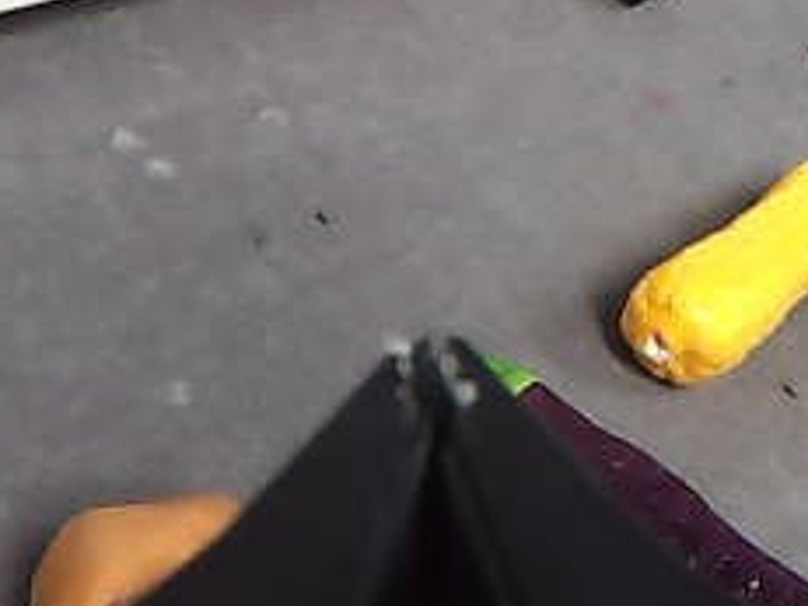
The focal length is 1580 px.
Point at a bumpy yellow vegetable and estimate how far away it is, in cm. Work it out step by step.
Position in the image: (711, 299)
Edges: (725, 225), (788, 314)
Span in the image = sqrt((788 - 725)^2 + (314 - 225)^2) = 109 px
True span: about 3.4 cm
Distance = focal length * true span / span in the image = 1580 * 3.4 / 109 = 49.3 cm
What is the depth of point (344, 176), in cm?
53.8
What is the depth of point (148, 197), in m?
0.508
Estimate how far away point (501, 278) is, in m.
0.525
